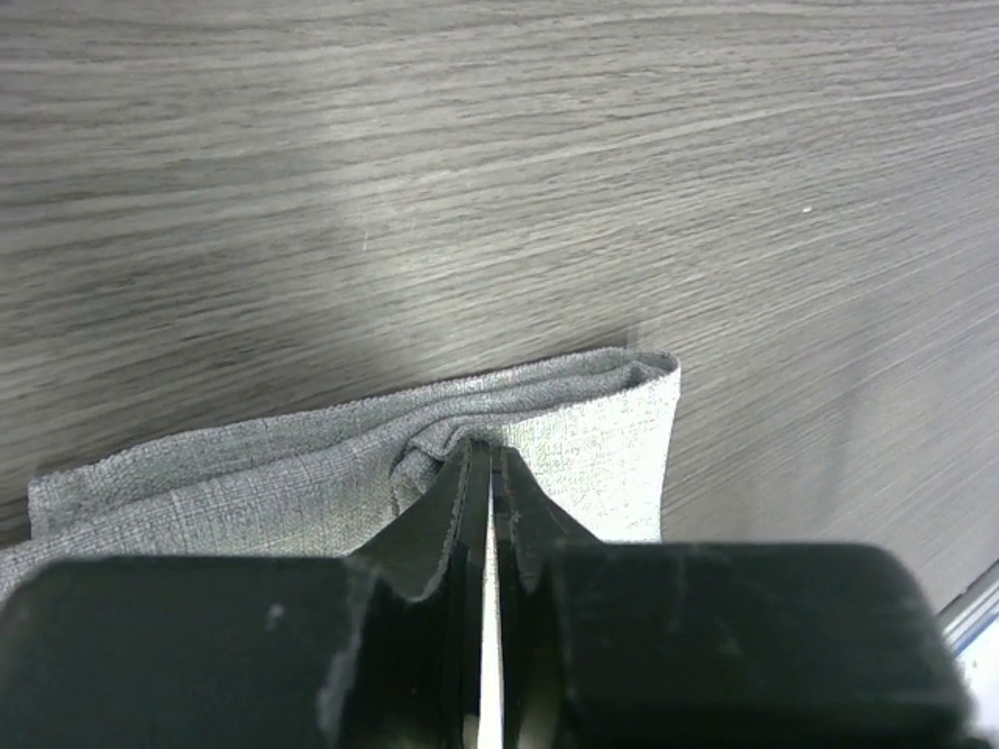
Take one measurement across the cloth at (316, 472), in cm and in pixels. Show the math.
Real span ≈ 15.4 cm
Endpoints: (29, 499), (669, 440)
Apparent span = √((669 − 29)² + (499 − 440)²) = 643 px
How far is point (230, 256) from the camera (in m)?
0.112
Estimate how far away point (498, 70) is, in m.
0.127
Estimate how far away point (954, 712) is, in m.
0.029
